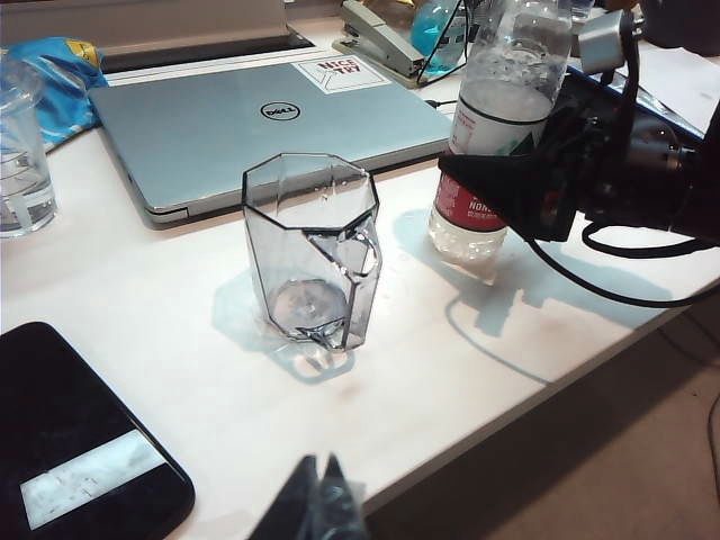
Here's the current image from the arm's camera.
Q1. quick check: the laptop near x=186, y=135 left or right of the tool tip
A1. Left.

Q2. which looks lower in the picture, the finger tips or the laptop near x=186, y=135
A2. The finger tips.

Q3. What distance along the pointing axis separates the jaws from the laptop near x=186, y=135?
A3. ~0.409 m.

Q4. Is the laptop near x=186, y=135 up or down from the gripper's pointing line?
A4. Down.

